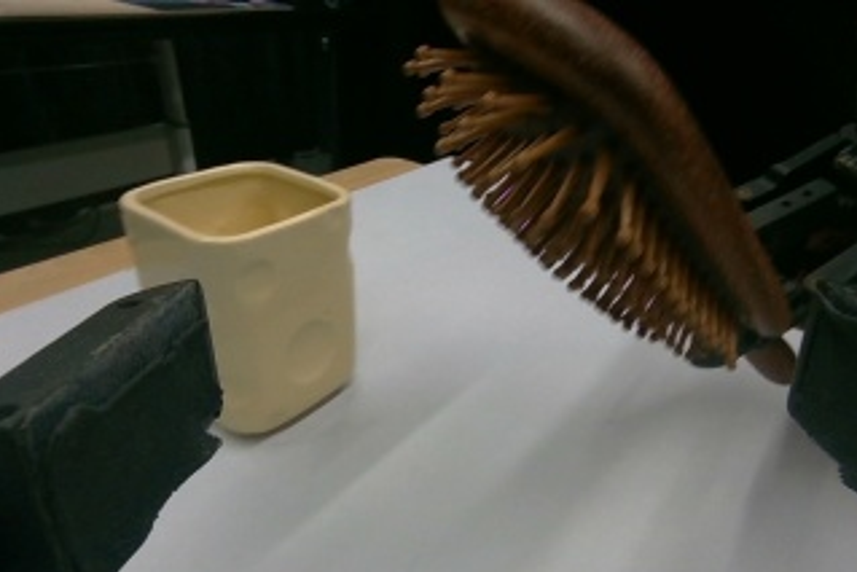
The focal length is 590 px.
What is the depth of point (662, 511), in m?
0.27
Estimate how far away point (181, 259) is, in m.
0.24
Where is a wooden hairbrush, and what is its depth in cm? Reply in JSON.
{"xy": [570, 138], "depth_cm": 15.0}
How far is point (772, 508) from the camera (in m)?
0.27
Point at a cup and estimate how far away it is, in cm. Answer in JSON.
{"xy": [278, 334], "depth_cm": 26.2}
